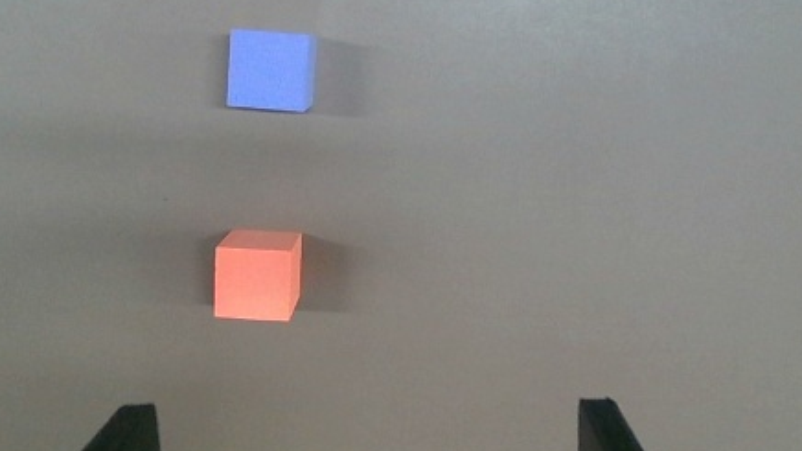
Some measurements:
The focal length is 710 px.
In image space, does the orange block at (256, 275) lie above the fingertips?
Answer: Yes.
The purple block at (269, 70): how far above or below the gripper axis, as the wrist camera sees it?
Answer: 7.8 centimeters up.
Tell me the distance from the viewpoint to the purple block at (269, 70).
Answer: ~55.2 centimeters.
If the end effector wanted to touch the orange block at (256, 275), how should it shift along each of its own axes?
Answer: 11.6 centimeters left, 8.7 centimeters down, 41.1 centimeters forward.
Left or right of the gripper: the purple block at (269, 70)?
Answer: Left.
